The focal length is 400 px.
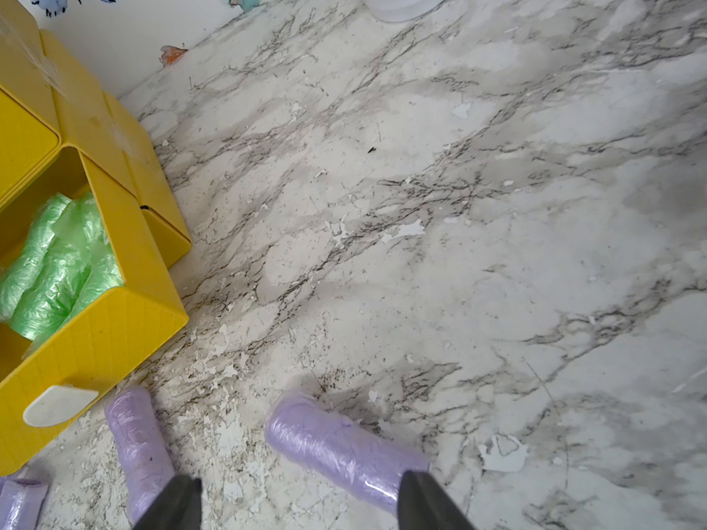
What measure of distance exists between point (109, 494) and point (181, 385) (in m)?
0.10

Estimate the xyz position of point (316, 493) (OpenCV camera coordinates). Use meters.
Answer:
(-0.026, 0.144, 0.262)

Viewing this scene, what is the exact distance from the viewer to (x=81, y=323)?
7.92 inches

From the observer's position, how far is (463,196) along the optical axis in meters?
0.32

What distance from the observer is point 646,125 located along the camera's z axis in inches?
11.88

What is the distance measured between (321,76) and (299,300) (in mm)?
234

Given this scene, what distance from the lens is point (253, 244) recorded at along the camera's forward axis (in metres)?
0.36

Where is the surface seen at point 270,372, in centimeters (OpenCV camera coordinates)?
(-6.7, 8.0, 30.5)

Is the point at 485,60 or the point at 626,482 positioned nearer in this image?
the point at 626,482

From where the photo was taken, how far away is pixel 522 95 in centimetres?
33.9

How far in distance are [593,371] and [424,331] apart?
9.5 cm

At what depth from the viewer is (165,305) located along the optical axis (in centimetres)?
23.6

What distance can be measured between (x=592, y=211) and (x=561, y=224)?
0.064 ft

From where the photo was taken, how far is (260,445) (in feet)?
0.93

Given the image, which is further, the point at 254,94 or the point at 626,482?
the point at 254,94

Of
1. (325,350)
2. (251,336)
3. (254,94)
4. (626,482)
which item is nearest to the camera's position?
(626,482)

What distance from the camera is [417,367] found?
0.911 feet

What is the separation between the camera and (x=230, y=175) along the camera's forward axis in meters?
0.41

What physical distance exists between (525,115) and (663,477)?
0.23 metres

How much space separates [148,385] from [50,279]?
12.5cm

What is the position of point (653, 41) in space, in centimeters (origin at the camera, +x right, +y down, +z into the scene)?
(20.9, -14.9, 32.5)

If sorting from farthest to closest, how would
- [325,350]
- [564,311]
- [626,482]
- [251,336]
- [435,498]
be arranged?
[251,336]
[325,350]
[564,311]
[626,482]
[435,498]

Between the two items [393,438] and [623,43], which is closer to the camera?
[393,438]
